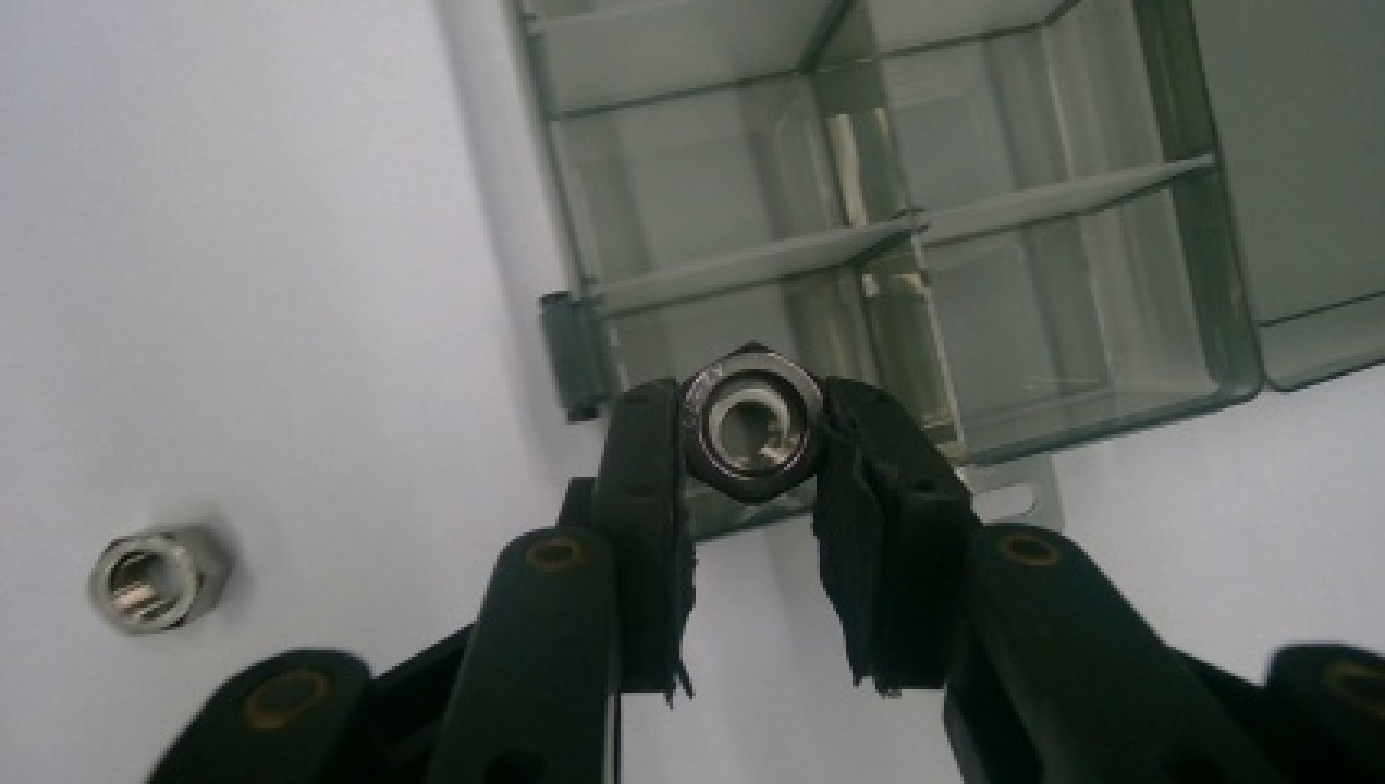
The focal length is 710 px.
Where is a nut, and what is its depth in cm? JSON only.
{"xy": [161, 573], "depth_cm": 15.9}
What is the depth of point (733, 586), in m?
0.175
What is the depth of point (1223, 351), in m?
0.149
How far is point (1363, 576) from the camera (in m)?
0.193
